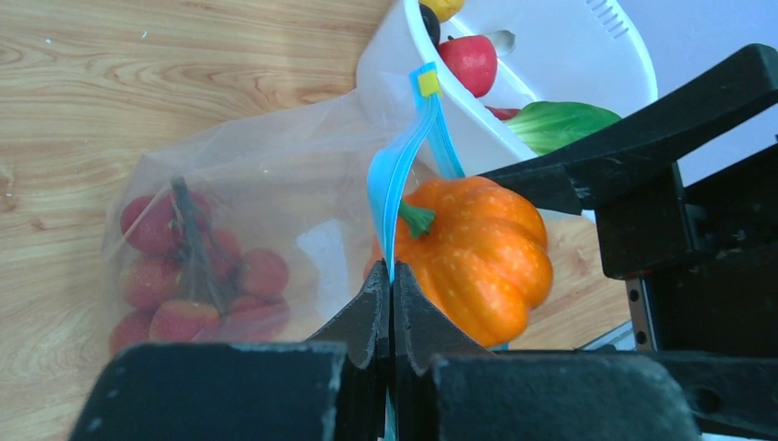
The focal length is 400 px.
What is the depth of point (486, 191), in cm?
15.8
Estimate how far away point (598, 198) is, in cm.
18.2
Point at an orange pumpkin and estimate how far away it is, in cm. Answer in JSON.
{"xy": [471, 243], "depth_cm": 14.8}
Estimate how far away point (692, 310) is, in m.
0.15
